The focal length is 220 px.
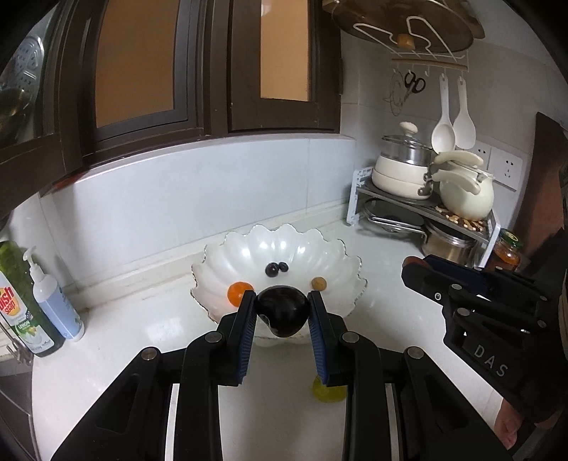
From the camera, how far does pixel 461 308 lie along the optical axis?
0.073m

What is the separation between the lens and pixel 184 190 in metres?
0.363

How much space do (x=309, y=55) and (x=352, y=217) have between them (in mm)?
487

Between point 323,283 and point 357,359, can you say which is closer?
point 357,359

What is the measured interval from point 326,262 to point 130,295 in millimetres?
400

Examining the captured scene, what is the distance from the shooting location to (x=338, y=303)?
33.0 cm

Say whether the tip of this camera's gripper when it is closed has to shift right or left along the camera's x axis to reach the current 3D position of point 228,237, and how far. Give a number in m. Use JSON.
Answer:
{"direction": "left", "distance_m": 0.103}

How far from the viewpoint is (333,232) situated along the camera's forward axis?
22.76 inches

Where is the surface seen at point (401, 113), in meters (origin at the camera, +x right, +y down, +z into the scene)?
(0.330, -0.349, 0.462)

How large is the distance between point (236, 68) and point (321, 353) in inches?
19.90

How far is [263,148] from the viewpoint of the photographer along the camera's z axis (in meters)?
0.416

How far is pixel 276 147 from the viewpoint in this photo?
0.431 metres

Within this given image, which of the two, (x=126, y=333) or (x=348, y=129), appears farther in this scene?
(x=348, y=129)

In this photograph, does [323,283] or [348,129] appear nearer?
[323,283]

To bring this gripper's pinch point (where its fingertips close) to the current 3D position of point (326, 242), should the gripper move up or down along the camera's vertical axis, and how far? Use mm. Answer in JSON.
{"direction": "up", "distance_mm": 30}

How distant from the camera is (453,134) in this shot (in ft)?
1.183

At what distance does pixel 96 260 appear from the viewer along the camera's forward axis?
0.300 metres

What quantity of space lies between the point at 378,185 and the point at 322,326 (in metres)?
0.503

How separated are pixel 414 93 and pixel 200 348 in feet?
2.146

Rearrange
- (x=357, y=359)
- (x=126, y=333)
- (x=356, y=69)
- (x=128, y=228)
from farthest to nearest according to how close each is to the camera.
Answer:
(x=356, y=69) > (x=128, y=228) > (x=126, y=333) > (x=357, y=359)

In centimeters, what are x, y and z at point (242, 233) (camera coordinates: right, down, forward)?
(-8.7, -1.5, 48.1)

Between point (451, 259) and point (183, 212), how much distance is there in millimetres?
603

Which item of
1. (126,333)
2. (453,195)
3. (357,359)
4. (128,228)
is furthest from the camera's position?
(453,195)

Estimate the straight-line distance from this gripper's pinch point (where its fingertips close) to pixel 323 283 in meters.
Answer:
0.253

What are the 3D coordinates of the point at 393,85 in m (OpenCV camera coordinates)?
(0.310, -0.431, 0.434)

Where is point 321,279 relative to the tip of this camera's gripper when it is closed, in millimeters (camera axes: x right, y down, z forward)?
(69, 34, 242)

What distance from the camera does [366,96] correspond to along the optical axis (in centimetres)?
49.8
